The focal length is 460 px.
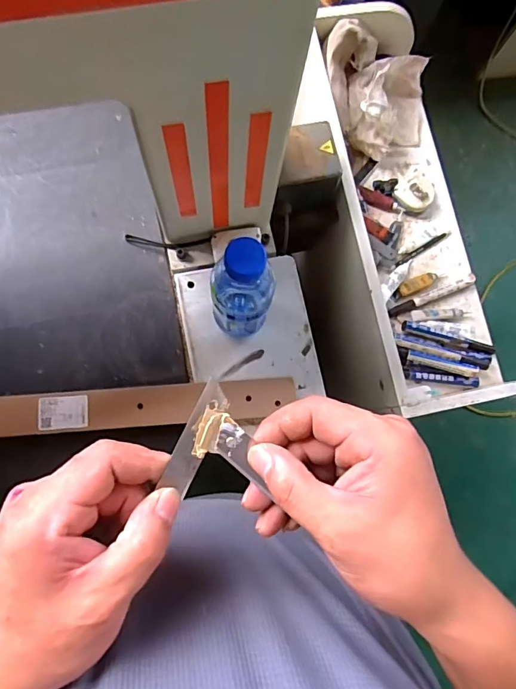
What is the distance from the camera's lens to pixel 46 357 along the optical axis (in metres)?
0.605

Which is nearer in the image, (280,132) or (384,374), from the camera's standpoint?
(280,132)

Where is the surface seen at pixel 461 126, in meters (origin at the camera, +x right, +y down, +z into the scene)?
(0.724, -0.772, 1.629)

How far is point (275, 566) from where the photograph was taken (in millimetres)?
297

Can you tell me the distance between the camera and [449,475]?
4.638 ft

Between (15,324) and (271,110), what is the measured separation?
0.426 m

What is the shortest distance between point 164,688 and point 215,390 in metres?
0.142

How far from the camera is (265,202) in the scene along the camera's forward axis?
1.909ft

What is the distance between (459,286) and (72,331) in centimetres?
62.1

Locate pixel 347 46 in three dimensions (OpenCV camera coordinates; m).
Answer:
(0.142, -0.470, 0.726)

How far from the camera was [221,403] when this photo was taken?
24.7 cm

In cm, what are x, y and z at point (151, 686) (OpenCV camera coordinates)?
(-5.0, 16.1, 21.7)

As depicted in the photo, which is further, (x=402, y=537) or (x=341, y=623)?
(x=341, y=623)

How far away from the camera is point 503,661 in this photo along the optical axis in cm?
22.9

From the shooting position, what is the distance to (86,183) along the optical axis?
653 millimetres

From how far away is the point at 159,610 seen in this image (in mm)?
255

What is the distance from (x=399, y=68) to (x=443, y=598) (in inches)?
34.69

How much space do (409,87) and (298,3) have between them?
62.1cm

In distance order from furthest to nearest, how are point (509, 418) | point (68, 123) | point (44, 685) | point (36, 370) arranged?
point (509, 418)
point (68, 123)
point (36, 370)
point (44, 685)

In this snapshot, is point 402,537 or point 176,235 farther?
point 176,235

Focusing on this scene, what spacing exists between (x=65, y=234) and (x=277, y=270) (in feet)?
0.975

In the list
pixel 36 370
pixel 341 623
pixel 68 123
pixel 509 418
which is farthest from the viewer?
pixel 509 418

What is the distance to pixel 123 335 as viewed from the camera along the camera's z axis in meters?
0.617
